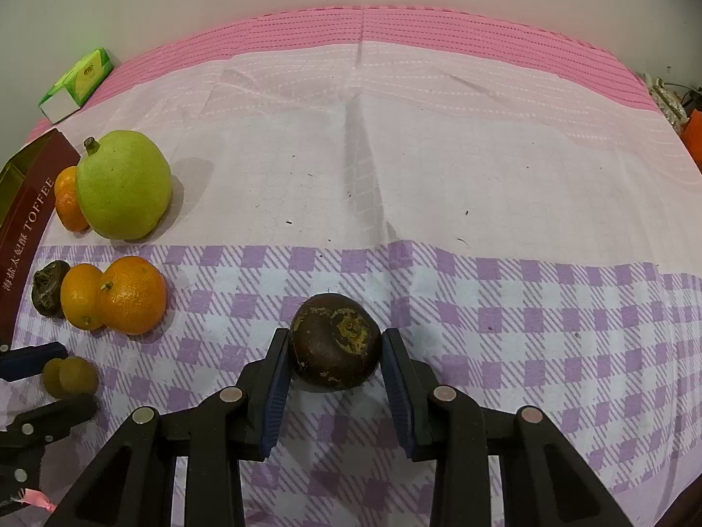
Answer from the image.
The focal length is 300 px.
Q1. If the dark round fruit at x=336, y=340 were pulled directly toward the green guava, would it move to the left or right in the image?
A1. Left

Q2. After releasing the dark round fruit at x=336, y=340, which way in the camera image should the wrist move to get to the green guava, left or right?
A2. Left

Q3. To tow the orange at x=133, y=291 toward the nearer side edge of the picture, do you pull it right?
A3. No

